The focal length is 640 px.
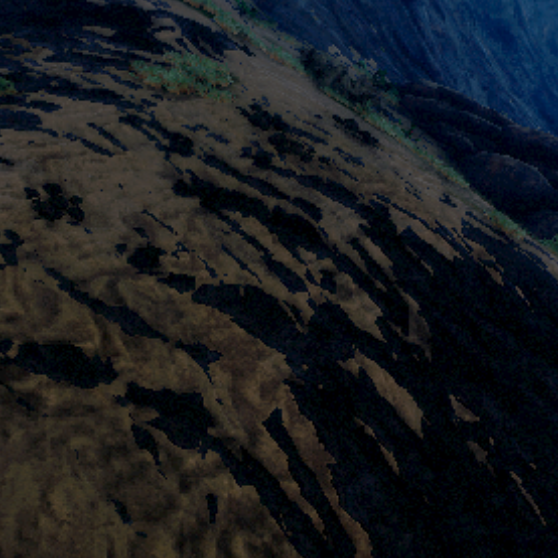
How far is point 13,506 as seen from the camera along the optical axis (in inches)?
101

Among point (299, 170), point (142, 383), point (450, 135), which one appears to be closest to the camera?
point (142, 383)

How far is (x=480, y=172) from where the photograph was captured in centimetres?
1691

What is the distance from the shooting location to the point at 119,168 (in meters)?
6.26

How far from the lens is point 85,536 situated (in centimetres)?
258

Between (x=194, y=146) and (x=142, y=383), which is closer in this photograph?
(x=142, y=383)

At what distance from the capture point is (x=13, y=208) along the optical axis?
499 cm

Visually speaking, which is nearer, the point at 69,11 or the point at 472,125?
the point at 69,11

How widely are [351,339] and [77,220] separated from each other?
2.34 meters

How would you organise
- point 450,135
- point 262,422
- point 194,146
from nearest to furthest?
point 262,422 < point 194,146 < point 450,135

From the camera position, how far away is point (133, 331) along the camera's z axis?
406cm

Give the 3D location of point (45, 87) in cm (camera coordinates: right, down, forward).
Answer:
(-272, -212, 813)

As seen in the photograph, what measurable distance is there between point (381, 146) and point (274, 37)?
1000 cm

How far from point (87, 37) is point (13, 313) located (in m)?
8.34

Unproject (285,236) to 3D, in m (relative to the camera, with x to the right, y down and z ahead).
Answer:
(0.06, -0.34, 6.25)

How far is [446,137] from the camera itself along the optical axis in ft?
61.4

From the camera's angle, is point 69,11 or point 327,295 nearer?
point 327,295

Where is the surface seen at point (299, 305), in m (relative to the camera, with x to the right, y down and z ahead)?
(0.16, 0.25, 5.36)

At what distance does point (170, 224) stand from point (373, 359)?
6.61 feet

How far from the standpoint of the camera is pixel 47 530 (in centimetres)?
253

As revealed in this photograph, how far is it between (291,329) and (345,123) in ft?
22.7

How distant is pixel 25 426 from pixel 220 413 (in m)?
1.13

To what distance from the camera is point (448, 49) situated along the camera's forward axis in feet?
108
